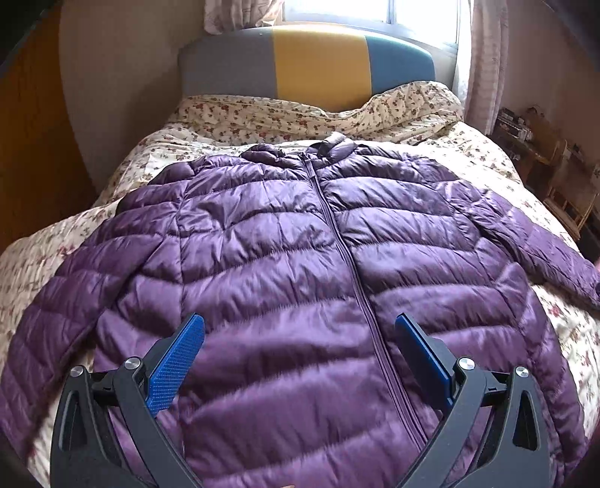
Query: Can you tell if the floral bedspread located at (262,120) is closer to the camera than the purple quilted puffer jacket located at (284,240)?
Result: no
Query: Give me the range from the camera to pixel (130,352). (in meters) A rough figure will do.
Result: 0.12 meters
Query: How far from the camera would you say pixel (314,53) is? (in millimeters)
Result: 636 millimeters
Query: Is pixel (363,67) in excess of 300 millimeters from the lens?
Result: yes
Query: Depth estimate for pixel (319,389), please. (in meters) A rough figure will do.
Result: 0.11 meters
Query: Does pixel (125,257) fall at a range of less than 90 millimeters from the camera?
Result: no
